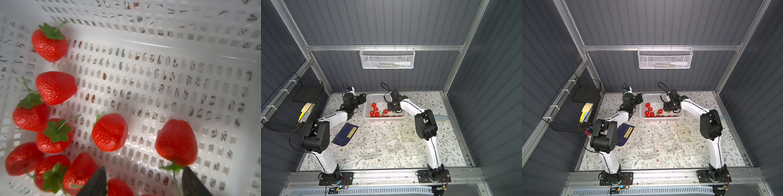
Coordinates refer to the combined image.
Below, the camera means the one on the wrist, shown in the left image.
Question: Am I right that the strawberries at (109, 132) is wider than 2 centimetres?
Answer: Yes.

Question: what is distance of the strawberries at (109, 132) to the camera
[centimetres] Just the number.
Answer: 13.9

